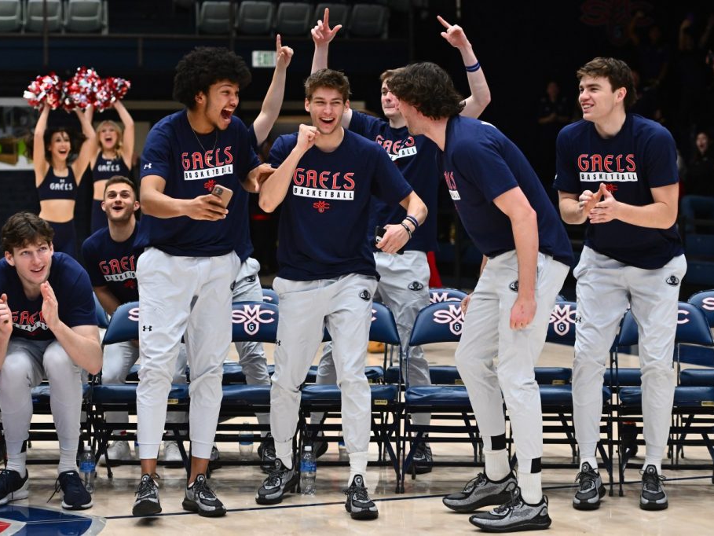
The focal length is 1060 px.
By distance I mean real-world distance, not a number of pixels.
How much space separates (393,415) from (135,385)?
1.31 metres

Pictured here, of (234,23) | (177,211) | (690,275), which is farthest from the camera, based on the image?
(234,23)

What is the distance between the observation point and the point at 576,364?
5016 mm

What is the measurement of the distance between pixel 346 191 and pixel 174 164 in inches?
31.5

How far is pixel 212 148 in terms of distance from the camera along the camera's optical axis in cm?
483

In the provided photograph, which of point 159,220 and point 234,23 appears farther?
point 234,23

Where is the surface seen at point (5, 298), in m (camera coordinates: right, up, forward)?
(-1.56, -0.13, 4.68)

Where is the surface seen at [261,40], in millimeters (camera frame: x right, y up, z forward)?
(-1481, 3514, 16340)

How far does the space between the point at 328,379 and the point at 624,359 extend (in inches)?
160

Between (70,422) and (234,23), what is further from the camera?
(234,23)

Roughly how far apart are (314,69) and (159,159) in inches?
44.9

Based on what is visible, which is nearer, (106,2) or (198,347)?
(198,347)

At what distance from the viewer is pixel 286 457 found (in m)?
5.02

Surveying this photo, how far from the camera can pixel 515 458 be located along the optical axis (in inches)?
214

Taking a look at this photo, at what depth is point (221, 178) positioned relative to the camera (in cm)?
486

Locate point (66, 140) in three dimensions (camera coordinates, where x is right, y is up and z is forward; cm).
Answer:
(-245, 107, 888)

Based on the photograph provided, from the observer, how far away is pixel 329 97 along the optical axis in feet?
15.8

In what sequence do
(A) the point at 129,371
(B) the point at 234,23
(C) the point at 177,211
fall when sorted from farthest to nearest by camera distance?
(B) the point at 234,23 → (A) the point at 129,371 → (C) the point at 177,211

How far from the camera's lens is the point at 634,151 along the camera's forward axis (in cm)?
491

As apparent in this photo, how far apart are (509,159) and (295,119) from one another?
13765 mm

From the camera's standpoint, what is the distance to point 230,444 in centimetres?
634

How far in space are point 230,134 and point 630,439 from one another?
246 cm

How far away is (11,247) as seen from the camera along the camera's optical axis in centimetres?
482
